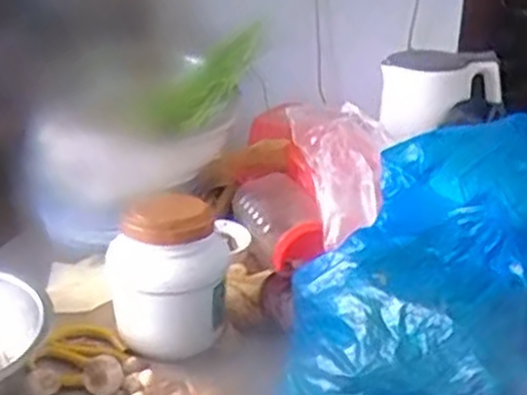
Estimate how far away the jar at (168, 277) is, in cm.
86.3
